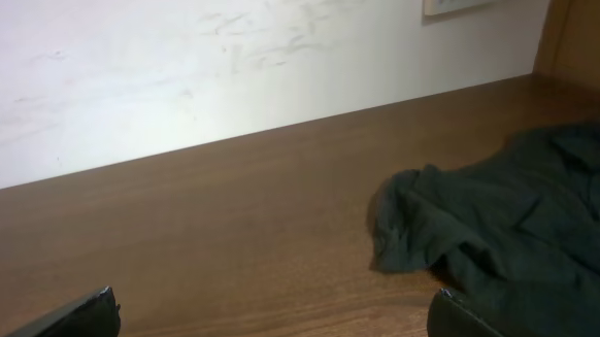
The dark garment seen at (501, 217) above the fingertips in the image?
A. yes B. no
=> A. yes
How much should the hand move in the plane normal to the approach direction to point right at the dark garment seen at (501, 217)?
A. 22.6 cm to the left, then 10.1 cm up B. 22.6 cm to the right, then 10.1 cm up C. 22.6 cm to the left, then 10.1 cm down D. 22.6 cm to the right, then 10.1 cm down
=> D. 22.6 cm to the right, then 10.1 cm down
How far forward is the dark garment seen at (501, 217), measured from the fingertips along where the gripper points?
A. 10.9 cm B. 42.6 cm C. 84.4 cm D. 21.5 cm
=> D. 21.5 cm
